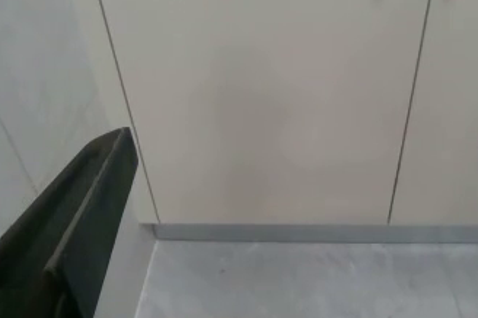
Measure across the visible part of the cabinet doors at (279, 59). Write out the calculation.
Actual size ~ 38.0 cm
Opposite edges: (118, 59), (416, 59)
Size in pixels = 416 - 118 = 298 px
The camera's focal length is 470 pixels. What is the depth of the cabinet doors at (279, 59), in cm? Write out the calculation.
Depth = focal length * actual size / size in pixels = 470 * 38.0 / 298 = 59.9 cm
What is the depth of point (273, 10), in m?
0.564
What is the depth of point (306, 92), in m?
0.636
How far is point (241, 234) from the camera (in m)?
0.893
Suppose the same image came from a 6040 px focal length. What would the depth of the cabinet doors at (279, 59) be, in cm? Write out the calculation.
Depth = focal length * actual size / size in pixels = 6040 * 38.0 / 298 = 770.2 cm
